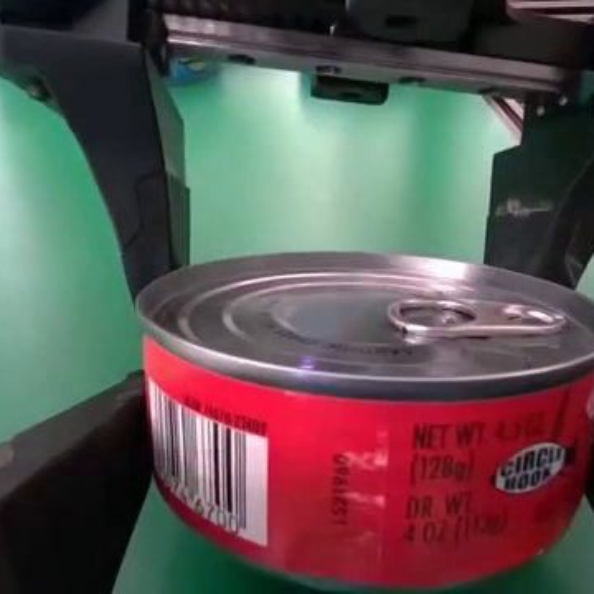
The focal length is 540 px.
**Which way and how far, on each of its three axes, should the hand travel to reach the pull-tab lid @ <388, 327>?**
0.002 metres right, 0.020 metres up, 0.013 metres back

**How far apart are the fingertips and the red-labelled tin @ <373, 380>?**
0.046 metres

